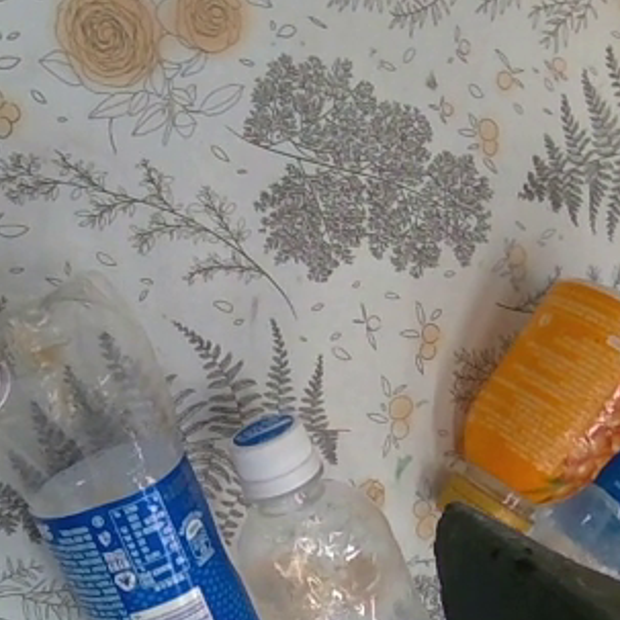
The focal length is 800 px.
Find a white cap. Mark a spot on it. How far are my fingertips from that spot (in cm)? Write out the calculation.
Where the fingertips would meet: at (197, 516), depth ≈ 14.9 cm
White cap: at (275, 457), depth ≈ 28.9 cm
Forward = object depth − fingertip depth = 28.9 − 14.9 = 14.0 cm
Right of the fingertips ≈ 2.6 cm
Down from the fingertips ≈ -0.3 cm
Total distance = √(forward² + right² + down²) = √(14.0² + 2.6² + (-0.3)²) = 14.2 cm
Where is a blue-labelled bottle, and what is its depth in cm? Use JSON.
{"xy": [66, 400], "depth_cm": 28.3}
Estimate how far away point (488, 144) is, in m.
0.361
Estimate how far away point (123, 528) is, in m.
0.254
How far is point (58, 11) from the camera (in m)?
0.280
